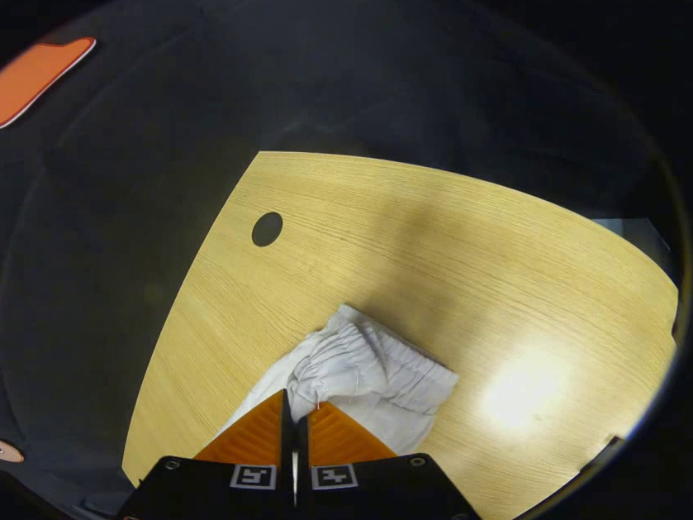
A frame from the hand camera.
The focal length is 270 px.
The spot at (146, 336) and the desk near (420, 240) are 19 in apart.
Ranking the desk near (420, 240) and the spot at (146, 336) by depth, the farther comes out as the spot at (146, 336).
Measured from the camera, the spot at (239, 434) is 3 in away.
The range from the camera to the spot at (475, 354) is 7 in.
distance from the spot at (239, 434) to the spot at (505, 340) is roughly 8 in
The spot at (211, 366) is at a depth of 12 in.
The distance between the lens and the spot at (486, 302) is 8 in.
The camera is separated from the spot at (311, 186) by 13 in.
